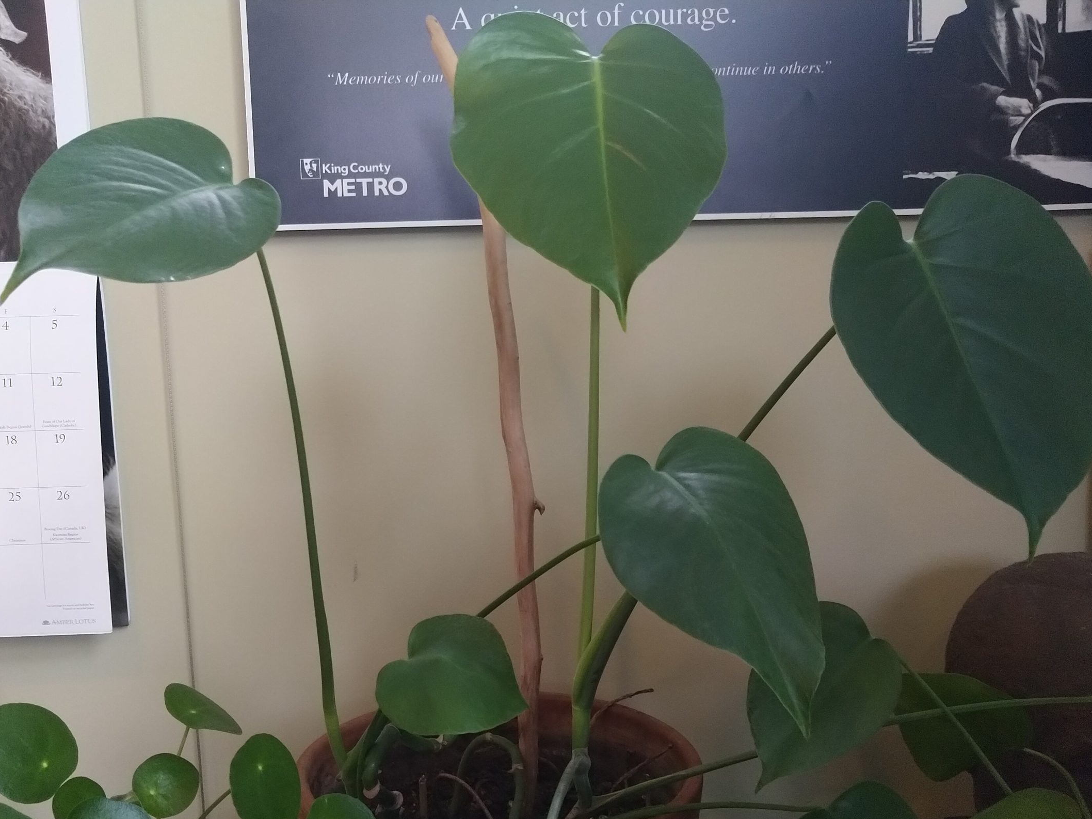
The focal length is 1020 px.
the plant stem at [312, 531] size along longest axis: 34.0cm
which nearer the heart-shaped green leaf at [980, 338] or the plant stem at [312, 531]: The heart-shaped green leaf
